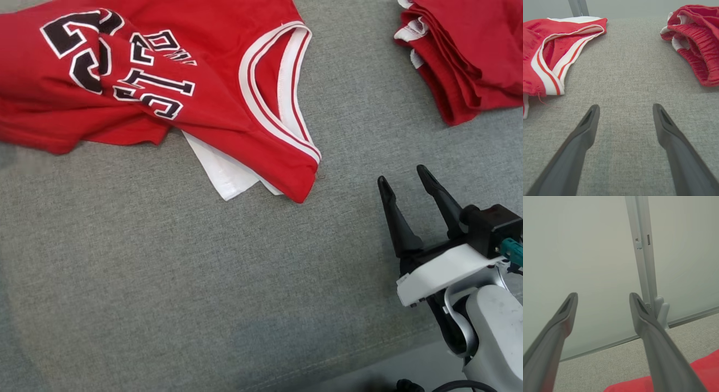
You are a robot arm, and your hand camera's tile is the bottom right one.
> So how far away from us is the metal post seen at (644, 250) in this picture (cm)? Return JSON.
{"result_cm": 48.8}
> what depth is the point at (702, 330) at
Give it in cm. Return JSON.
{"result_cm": 28.6}
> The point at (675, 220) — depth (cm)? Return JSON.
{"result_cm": 46.8}
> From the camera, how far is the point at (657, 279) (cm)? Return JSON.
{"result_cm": 55.7}
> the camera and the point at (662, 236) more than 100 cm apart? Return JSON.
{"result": false}
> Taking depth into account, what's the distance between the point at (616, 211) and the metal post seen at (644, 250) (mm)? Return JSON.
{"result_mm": 164}
